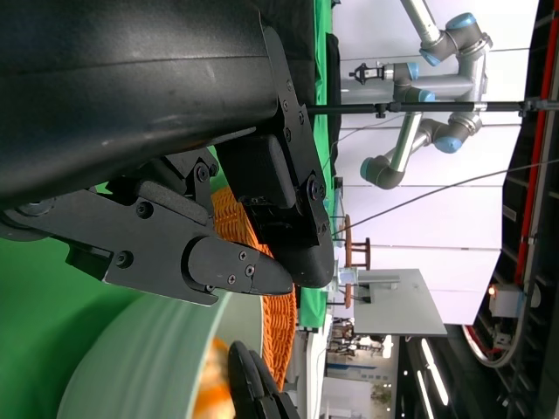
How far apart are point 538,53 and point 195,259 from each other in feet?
18.850

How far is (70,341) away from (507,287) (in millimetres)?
5236

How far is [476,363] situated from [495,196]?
466.1cm

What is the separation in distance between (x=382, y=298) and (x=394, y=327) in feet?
0.715

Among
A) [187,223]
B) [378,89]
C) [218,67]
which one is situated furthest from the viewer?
[378,89]

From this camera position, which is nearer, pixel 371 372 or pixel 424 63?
pixel 424 63

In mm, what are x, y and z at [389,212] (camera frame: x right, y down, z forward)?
(680, 15, 2220)

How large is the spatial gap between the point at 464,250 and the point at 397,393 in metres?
4.865

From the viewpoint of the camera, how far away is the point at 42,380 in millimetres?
196

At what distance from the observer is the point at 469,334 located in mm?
5601

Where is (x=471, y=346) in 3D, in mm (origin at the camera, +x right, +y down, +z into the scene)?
(3077, 2269, 5584)

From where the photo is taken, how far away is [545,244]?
161.71 inches

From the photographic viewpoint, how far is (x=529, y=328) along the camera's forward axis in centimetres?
425.2

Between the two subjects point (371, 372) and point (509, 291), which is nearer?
point (509, 291)

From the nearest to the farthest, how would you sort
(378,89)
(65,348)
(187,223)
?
(187,223) < (65,348) < (378,89)

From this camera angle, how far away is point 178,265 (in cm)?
10.0

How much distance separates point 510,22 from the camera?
176.2cm

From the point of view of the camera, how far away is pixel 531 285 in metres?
4.142

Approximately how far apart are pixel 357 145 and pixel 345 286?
1192 mm

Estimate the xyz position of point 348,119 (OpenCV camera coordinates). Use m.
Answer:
(0.377, -0.549, 2.054)

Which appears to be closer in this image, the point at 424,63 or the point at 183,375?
the point at 183,375

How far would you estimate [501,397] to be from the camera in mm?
4784

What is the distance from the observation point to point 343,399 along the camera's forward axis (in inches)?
241.84
